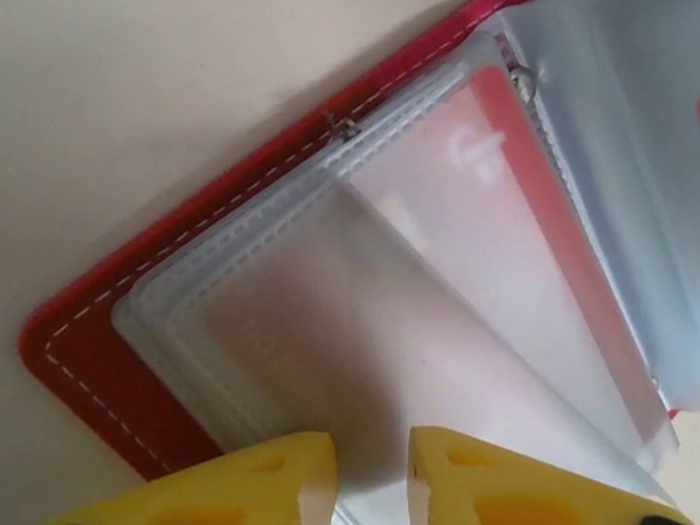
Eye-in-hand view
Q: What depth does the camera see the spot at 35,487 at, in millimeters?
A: Roughly 84 mm
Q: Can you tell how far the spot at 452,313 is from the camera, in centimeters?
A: Roughly 9 cm
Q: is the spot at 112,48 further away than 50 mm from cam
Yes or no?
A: Yes
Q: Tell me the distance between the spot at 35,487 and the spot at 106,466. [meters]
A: Roughly 0.01 m
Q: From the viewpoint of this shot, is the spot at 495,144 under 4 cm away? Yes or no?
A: No
